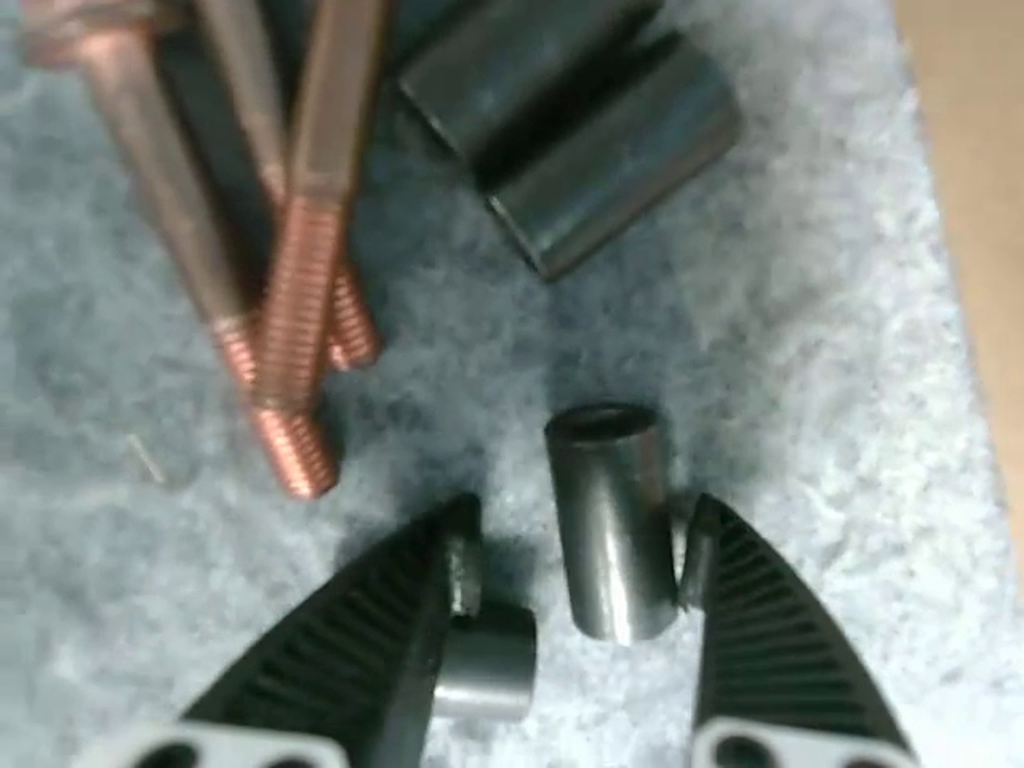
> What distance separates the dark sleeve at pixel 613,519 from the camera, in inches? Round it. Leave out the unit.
4
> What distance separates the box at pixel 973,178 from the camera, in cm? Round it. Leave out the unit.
11
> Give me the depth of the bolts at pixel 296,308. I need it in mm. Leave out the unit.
93
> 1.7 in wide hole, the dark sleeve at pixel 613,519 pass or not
yes
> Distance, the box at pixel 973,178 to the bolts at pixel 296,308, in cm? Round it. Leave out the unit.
10
